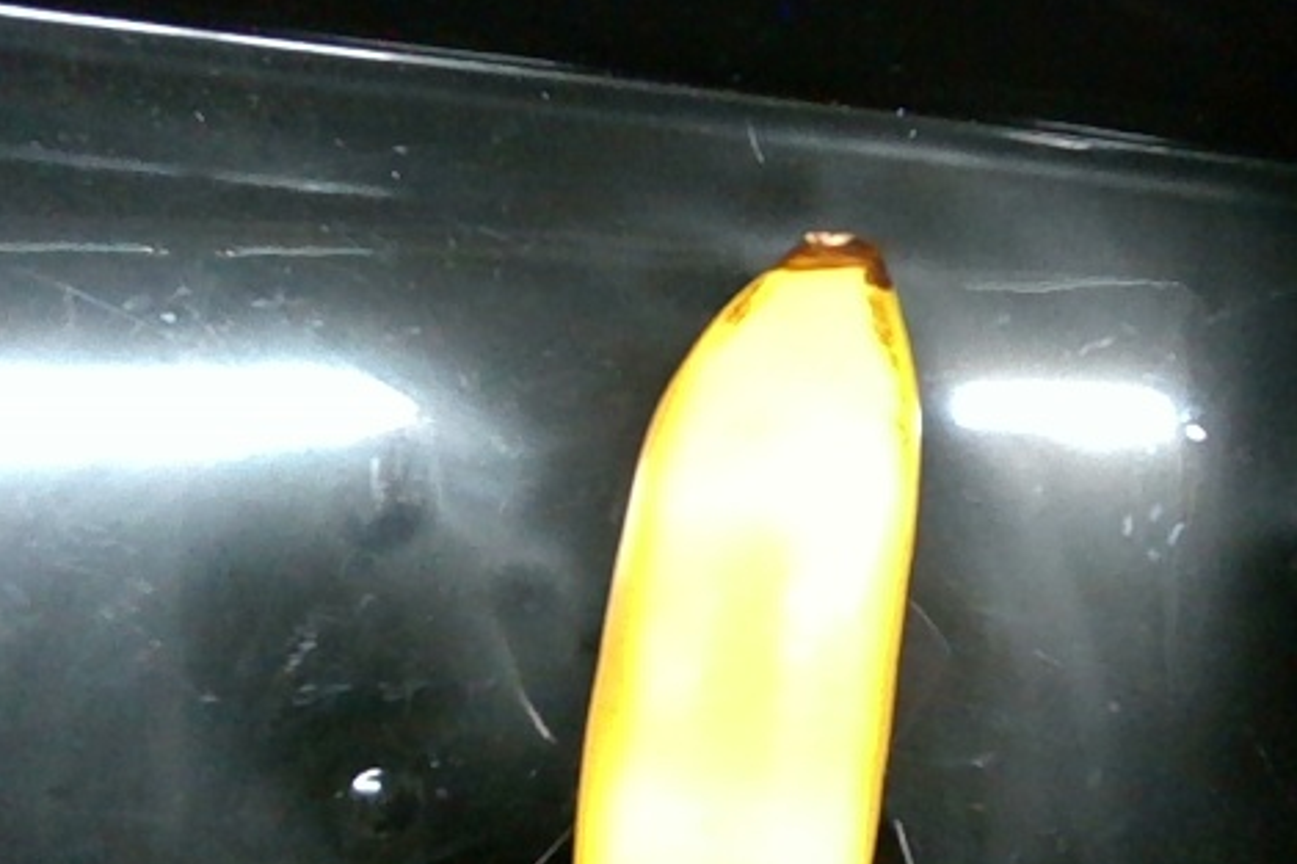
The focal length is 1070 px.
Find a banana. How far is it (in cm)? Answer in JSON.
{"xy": [749, 652], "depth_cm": 12.3}
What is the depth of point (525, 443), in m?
0.158
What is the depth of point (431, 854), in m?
0.156
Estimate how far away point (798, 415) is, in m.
0.128
